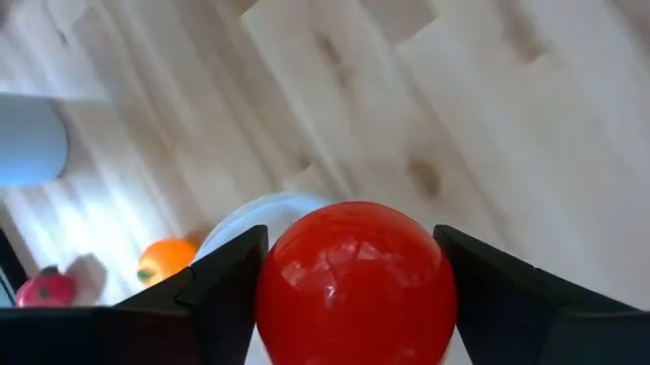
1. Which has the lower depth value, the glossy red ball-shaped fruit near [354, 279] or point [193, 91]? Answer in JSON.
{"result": "glossy red ball-shaped fruit near [354, 279]"}
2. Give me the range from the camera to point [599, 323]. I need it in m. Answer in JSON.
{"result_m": 0.050}
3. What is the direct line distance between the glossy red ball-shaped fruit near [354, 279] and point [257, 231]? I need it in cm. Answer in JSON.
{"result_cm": 3.9}
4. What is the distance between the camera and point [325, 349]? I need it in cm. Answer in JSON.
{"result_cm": 7.4}
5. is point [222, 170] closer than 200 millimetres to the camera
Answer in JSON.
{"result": false}
